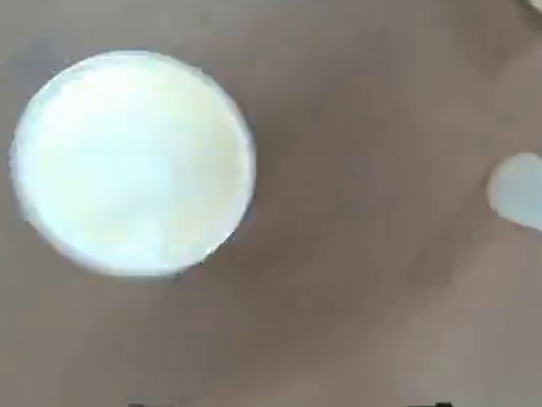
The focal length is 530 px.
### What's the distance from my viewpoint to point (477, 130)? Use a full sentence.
From the look of it, point (477, 130) is 500 mm from the camera.

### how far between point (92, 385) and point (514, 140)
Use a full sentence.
Point (514, 140) lies at a distance from point (92, 385) of about 485 mm.

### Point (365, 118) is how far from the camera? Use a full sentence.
The distance between the lens and point (365, 118) is 480 mm.

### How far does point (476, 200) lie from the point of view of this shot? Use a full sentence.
The range from the camera to point (476, 200) is 523 mm.

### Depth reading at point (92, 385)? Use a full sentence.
Looking through the camera, point (92, 385) is about 522 mm away.

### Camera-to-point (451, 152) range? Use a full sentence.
Measured from the camera, point (451, 152) is 503 mm away.

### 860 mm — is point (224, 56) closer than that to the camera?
yes

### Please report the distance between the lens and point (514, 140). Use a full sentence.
The estimated depth of point (514, 140) from the camera is 509 mm.

